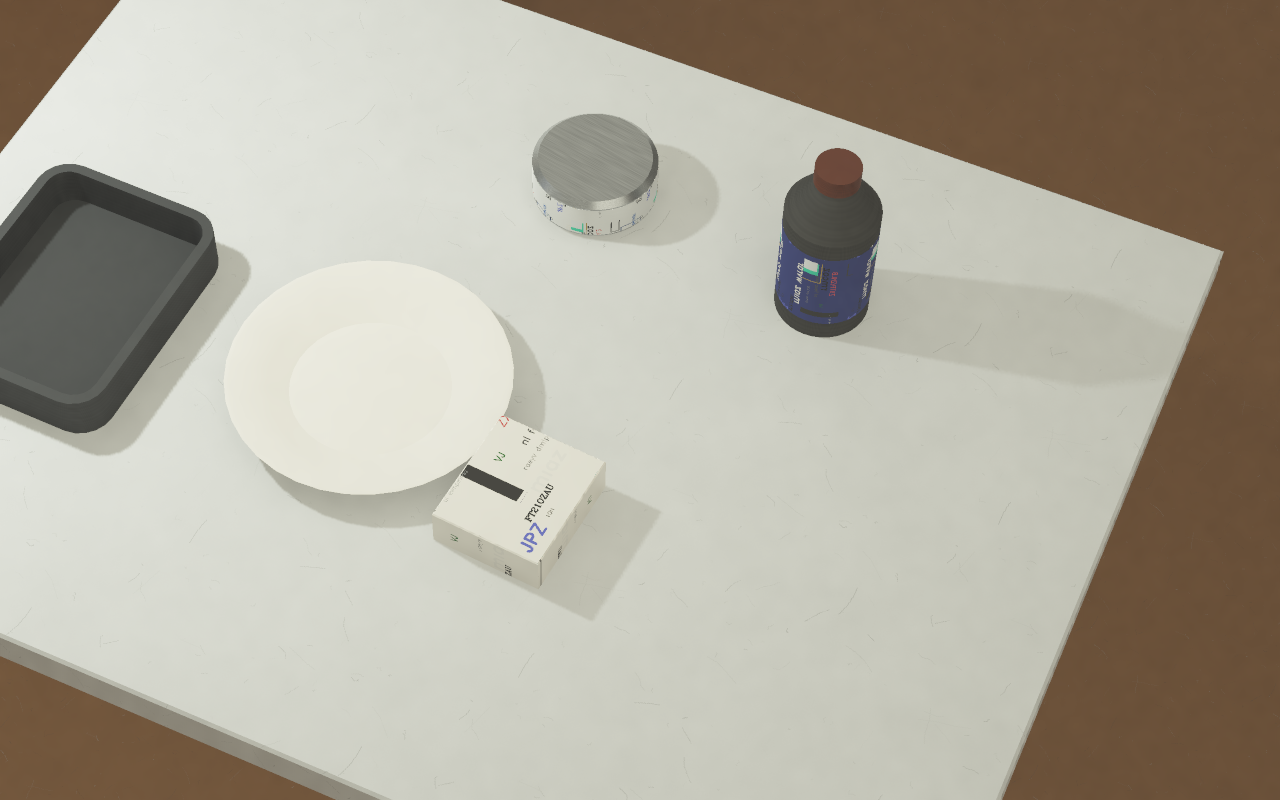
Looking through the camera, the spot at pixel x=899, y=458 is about 1.66 metres away.
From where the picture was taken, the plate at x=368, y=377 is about 1.68 metres away.
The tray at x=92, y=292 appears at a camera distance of 1.72 metres.
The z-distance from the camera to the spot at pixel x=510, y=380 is 1.66 metres.
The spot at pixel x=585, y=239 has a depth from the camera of 1.76 metres.
